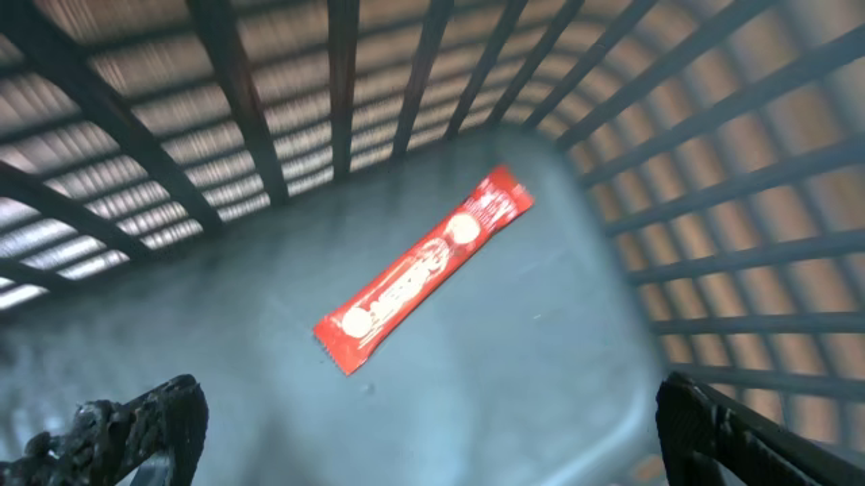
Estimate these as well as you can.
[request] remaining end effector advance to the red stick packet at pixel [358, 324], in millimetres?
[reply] ~128 mm.
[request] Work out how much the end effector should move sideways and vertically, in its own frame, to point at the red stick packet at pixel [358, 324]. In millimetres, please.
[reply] Left 41 mm; down 75 mm.
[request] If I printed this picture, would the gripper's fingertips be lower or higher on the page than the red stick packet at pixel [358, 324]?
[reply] Lower.
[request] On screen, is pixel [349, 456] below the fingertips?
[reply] Yes.
